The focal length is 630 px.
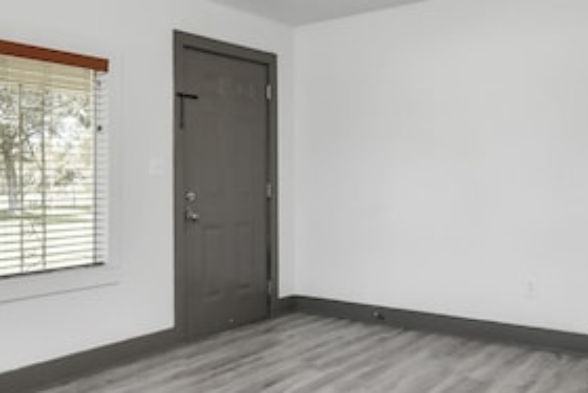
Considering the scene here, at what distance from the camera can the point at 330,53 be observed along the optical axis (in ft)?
18.6

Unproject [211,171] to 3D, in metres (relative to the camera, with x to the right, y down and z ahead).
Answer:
(-0.68, -0.21, 5.09)

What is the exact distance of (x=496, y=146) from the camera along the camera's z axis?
15.6 ft

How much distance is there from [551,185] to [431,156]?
0.96 meters

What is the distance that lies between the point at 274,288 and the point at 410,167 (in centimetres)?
165

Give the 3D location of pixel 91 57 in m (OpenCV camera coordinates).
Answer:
(-1.32, -0.91, 4.03)

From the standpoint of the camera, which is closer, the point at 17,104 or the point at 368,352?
the point at 17,104

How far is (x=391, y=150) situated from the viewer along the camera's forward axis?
17.5 feet

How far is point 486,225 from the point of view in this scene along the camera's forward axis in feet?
15.8

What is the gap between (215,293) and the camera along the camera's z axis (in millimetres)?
5114

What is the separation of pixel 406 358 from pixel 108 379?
1.99m

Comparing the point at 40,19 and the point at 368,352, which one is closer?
the point at 40,19

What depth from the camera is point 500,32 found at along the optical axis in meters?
4.70

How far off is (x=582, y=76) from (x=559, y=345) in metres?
1.89

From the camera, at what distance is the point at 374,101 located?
5.41m

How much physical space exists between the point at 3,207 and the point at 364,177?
2973 mm

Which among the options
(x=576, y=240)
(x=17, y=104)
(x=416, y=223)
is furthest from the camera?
(x=416, y=223)

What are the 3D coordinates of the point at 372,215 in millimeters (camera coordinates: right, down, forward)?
(681, 154, 5467)

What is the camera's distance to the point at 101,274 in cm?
417

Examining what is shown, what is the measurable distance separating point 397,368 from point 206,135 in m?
2.30

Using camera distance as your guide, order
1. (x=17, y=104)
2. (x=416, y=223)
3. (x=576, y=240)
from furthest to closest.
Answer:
(x=416, y=223), (x=576, y=240), (x=17, y=104)

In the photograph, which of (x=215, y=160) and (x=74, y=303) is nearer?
(x=74, y=303)

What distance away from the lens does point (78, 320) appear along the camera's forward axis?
13.3 feet
